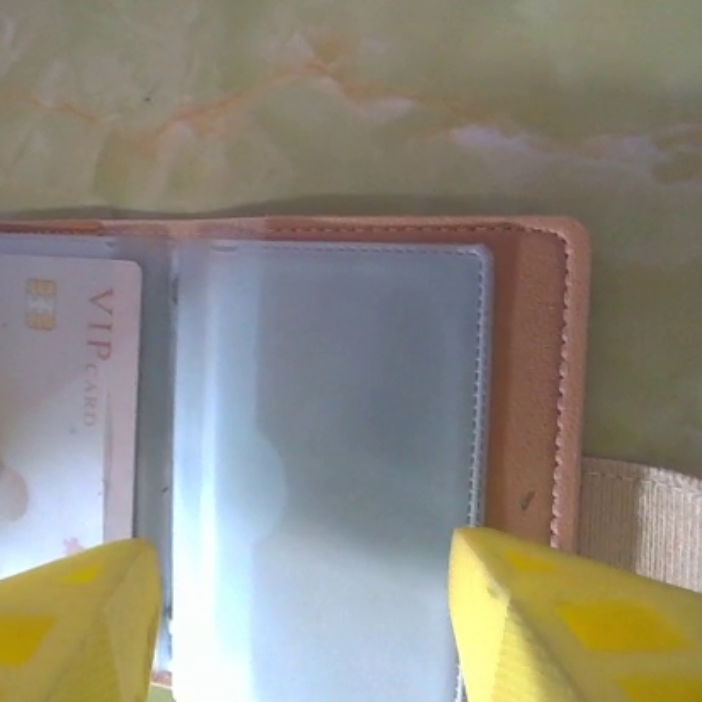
Determine the axial distance between the fingertips and the white VIP card at 43,407.
A. 6.1 centimeters
B. 2.8 centimeters
Answer: A
Please estimate how far the card holder at 527,354 lies ahead of the gripper tips along its pointing axis.
A. 7.0 centimeters
B. 29.6 centimeters
C. 14.4 centimeters
D. 3.4 centimeters
Answer: D
Which vertical adjustment, up or down in the camera picture, aims the jaws straight at the card holder at 527,354?
A. up
B. down
Answer: A
The beige elastic strap at 692,526 closer than 13 centimeters to the fingertips?
A. No
B. Yes
Answer: B
Tell me whether the white VIP card at 43,407 sits left of the fingers.
A. Yes
B. No
Answer: A
